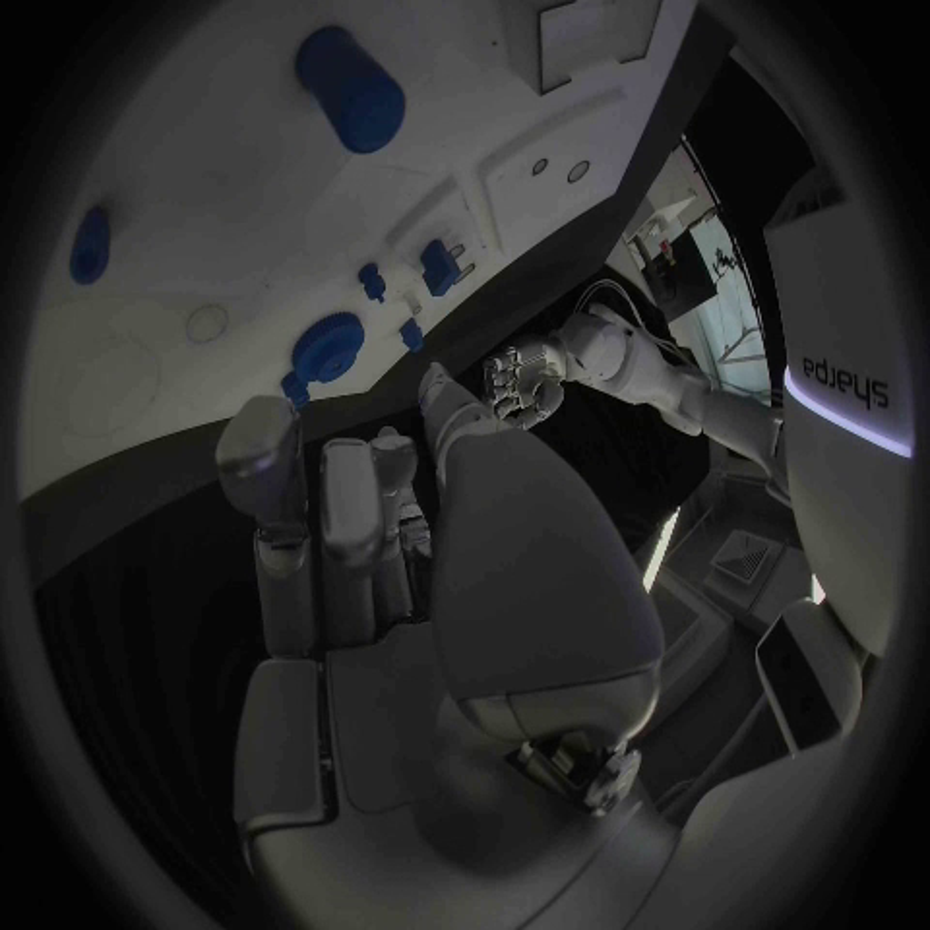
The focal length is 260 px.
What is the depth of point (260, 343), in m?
0.130
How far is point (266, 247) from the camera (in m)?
0.081
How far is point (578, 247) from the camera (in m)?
0.317
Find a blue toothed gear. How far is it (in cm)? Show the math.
Pixel: (328, 349)
Edges: (298, 378), (357, 319)
Apparent span = √((357 - 298)² + (378 - 319)²) = 83 px
True span ≈ 5.7 cm
Distance from the camera = focal length · true span / apparent span = 260 · 5.7 / 83 = 17.9 cm
